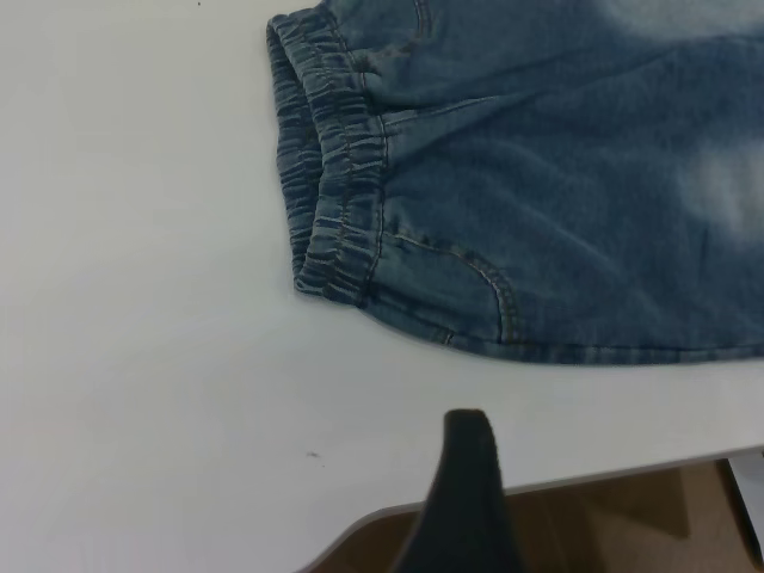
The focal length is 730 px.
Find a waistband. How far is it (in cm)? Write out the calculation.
Position in the image: (330, 161)
Endpoints: (277, 160), (385, 151)
Size in the image = √((385 - 277)² + (160 - 151)²) = 108 px
Actual size ≈ 7.5 cm
Distance from the camera = focal length · actual size / size in the image = 730 · 7.5 / 108 = 50.7 cm
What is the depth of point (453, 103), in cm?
49.1
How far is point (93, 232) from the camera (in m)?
0.478
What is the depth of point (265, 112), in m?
0.529
